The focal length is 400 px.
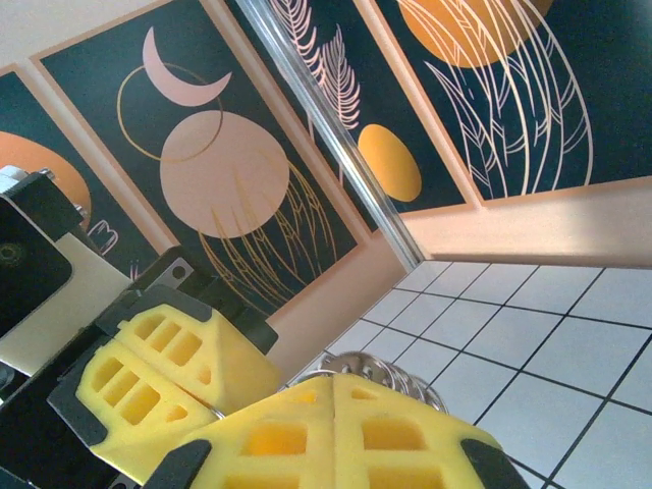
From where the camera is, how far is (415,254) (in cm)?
93.7

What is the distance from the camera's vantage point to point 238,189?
81.1 centimetres

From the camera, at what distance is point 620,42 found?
397mm

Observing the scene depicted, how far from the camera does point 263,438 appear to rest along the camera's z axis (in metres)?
0.072

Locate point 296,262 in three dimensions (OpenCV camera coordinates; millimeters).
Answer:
(-61, 29, 857)

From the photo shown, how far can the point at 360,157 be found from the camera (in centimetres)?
87.9

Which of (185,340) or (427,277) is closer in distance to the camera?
(185,340)

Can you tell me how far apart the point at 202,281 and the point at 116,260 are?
0.618 metres

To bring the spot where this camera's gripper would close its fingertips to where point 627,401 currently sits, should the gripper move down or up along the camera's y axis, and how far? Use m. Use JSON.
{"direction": "down", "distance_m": 0.107}

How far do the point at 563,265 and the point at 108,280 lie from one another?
2.132ft

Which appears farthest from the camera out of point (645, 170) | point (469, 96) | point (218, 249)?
point (218, 249)

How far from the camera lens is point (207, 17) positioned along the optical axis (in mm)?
783

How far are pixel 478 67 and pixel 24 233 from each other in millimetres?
555

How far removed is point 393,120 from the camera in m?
0.731

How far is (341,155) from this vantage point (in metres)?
0.880

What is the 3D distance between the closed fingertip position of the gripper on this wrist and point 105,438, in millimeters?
67

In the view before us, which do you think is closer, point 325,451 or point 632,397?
point 325,451

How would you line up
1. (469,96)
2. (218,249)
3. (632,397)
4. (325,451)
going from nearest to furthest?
(325,451)
(632,397)
(469,96)
(218,249)

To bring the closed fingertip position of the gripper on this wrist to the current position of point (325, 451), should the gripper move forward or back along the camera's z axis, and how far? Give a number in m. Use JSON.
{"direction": "back", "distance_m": 0.033}

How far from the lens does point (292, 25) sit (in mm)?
786

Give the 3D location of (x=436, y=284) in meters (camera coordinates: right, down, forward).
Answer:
(0.213, 0.069, 0.772)

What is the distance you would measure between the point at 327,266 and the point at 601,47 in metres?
0.602

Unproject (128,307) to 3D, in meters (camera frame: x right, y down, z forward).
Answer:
(-0.075, 0.022, 0.152)

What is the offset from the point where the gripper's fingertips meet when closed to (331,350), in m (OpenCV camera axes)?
(0.010, 0.166, 0.698)

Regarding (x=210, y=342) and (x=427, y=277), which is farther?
(x=427, y=277)

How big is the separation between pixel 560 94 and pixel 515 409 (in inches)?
14.40
